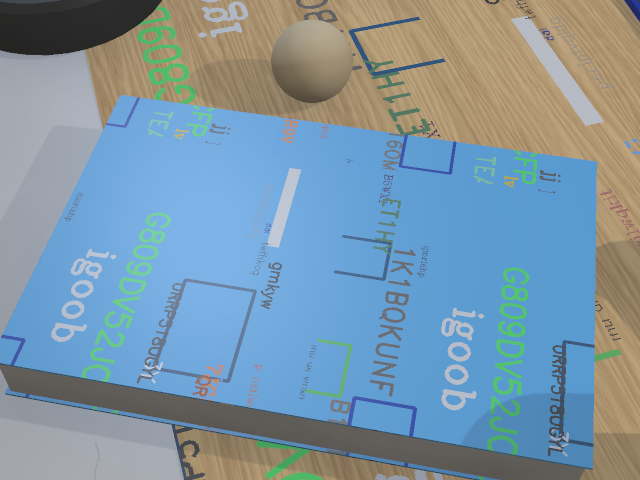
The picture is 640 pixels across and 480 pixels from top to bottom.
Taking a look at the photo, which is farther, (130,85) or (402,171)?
(130,85)

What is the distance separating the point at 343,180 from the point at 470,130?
9.4 centimetres

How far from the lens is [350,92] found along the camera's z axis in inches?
20.09

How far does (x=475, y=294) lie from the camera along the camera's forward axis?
0.39 m

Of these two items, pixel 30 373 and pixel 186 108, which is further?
pixel 186 108

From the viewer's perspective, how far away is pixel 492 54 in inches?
20.92

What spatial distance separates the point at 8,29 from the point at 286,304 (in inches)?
9.54

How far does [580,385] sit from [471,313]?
5.1cm

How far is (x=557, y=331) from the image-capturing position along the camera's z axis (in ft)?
1.25

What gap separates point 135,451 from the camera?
0.38m

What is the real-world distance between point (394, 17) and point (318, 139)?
0.453ft

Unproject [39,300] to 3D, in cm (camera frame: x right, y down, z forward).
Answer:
(-11.6, 2.5, 38.9)

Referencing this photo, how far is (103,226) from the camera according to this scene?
41.5 centimetres

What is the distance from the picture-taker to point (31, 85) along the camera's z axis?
51.3cm

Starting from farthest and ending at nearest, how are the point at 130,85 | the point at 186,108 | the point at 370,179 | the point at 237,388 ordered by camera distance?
1. the point at 130,85
2. the point at 186,108
3. the point at 370,179
4. the point at 237,388

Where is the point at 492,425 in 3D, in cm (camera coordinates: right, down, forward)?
(6.5, 7.0, 35.4)

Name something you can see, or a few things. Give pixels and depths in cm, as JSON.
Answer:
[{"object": "book", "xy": [322, 292], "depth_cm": 39.3}]

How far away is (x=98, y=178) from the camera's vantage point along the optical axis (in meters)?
0.43
